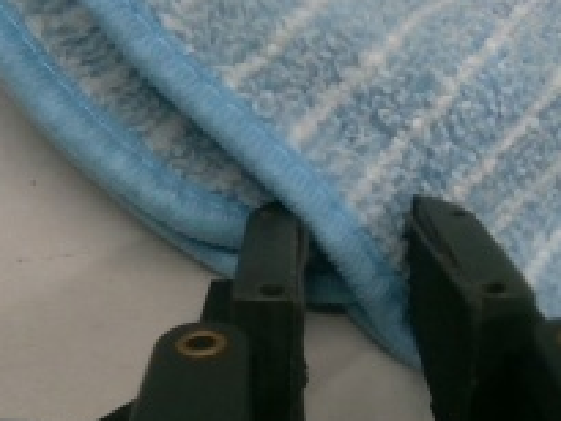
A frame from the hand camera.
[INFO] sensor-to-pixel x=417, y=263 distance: 9 centimeters
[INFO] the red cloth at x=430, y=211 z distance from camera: No red cloth visible
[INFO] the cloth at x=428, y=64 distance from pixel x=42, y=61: 7 centimeters
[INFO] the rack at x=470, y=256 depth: Not in this picture
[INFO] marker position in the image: Can't see any marker
